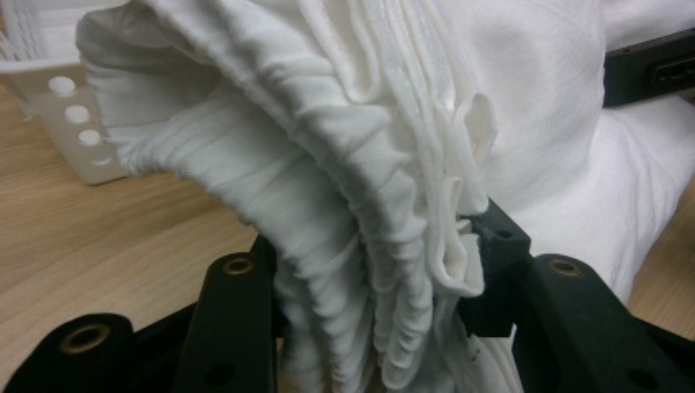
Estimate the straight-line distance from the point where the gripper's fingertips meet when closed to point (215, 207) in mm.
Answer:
123

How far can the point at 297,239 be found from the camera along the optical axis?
7.1 cm

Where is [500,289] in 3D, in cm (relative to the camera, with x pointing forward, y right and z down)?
(7.4, 3.3, 2.0)

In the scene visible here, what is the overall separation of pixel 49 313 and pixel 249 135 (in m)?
0.154

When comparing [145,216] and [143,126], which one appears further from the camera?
[145,216]

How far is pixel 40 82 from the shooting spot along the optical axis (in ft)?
0.466

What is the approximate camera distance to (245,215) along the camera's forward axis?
71 mm

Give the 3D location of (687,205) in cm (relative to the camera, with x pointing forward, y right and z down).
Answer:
(26.2, 25.5, 0.7)

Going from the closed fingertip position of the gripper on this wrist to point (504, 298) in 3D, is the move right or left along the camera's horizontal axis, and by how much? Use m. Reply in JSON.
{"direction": "right", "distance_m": 0.023}

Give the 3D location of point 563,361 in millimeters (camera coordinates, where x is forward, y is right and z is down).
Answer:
(52, 32, 25)

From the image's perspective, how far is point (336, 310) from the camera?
7.4 cm

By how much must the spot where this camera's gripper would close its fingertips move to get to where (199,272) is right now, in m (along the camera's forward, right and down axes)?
(0.067, -0.085, 0.032)

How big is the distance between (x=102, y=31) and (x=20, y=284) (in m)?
0.156

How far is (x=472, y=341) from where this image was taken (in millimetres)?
82

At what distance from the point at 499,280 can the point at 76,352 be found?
7.5cm

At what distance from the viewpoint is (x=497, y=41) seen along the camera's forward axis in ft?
0.382

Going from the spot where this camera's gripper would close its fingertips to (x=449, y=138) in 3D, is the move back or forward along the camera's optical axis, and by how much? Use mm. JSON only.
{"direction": "back", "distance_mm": 37}

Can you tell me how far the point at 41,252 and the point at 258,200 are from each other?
0.167m

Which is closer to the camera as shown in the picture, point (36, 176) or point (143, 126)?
point (143, 126)

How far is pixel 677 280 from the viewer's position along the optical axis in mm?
220

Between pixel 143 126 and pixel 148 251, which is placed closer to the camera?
pixel 143 126

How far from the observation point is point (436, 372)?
8.1cm

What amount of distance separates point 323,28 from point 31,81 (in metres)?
0.146

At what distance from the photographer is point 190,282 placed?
0.575 feet
